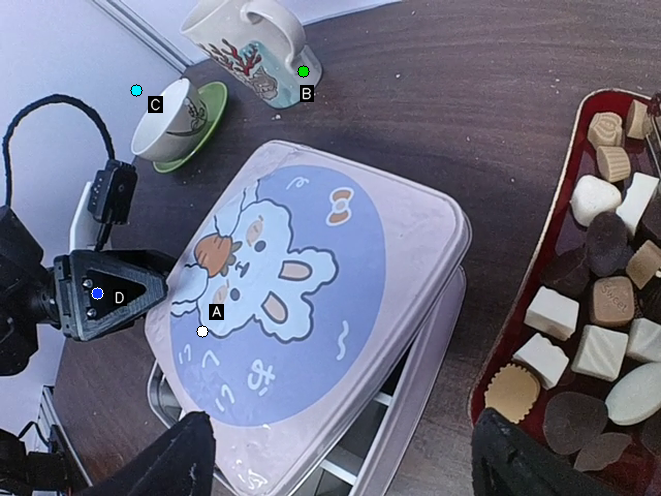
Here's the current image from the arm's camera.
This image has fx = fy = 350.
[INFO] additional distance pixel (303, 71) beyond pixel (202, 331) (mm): 129
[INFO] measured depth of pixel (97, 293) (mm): 213
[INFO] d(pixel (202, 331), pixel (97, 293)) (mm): 95
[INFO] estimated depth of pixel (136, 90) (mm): 584
